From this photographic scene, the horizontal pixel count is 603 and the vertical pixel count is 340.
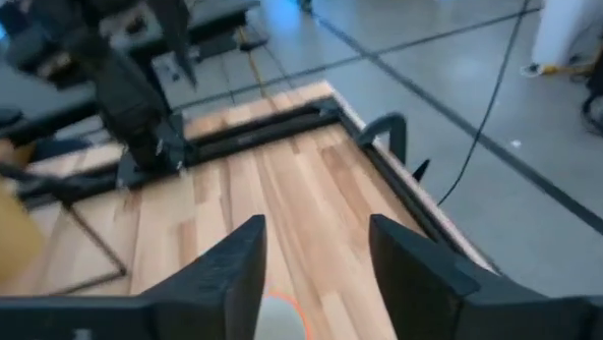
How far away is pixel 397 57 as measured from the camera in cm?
280.1

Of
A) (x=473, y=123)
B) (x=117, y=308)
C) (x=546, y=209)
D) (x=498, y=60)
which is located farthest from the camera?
(x=498, y=60)

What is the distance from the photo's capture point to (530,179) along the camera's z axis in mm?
1572

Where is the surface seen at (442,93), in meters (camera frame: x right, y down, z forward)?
(0.961, -0.524, 2.274)

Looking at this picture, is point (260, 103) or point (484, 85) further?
point (484, 85)

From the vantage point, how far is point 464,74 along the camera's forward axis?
2423 millimetres

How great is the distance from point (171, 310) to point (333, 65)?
9.807 ft

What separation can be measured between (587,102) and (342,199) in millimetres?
2139

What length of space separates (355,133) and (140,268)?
1.336ft

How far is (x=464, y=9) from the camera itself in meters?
3.392

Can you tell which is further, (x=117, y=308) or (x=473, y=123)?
(x=473, y=123)

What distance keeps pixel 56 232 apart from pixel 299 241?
41.7 cm

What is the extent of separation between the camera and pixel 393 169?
51.5cm

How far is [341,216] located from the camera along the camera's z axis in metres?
0.476

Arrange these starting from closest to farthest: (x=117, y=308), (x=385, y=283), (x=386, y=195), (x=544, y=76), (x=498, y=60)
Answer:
(x=117, y=308), (x=385, y=283), (x=386, y=195), (x=544, y=76), (x=498, y=60)

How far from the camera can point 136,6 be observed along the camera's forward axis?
0.267 metres

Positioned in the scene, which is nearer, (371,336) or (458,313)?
(458,313)

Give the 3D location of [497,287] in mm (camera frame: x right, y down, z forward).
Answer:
(36, 22, 62)

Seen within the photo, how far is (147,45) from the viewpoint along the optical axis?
868 millimetres

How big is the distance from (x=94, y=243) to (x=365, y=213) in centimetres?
42.2

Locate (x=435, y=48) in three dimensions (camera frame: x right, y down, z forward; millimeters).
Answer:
(1136, -1031, 2822)

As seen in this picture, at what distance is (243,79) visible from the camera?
114.13 inches

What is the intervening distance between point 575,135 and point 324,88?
1.687 metres
